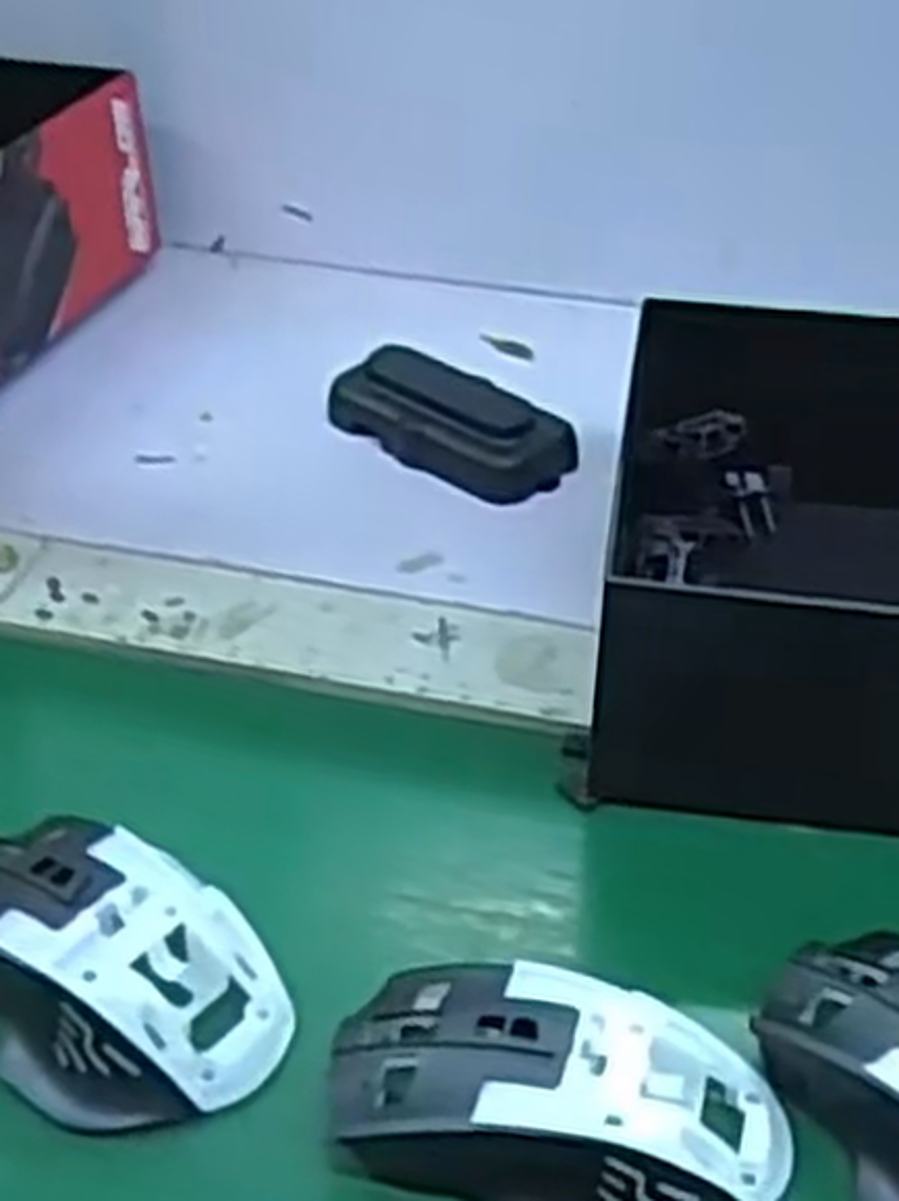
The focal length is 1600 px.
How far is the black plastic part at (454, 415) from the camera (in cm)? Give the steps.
Edges: (339, 374), (564, 477)
Real size ≈ 10.2 cm
Size in pixels = √((564 − 339)² + (477 − 374)²) = 247 px
Depth = focal length × real size ÷ size in pixels = 1600 × 10.2 ÷ 247 = 66.1 cm
